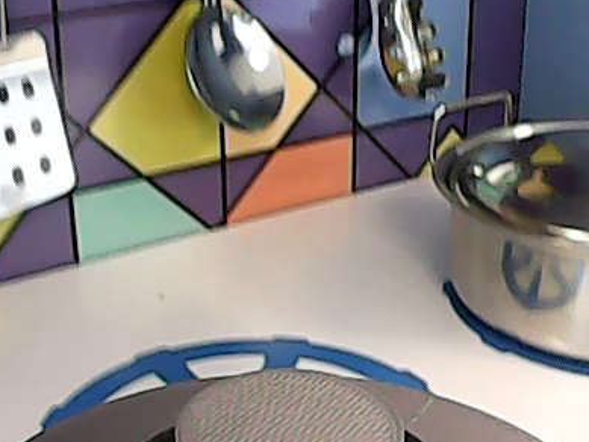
slotted turner pixel	(8,121)
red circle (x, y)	No red circle visible.
range delta point (406,250) minus the printed blue burner at (243,350)	6.3 cm.
spoon in frame	Yes.
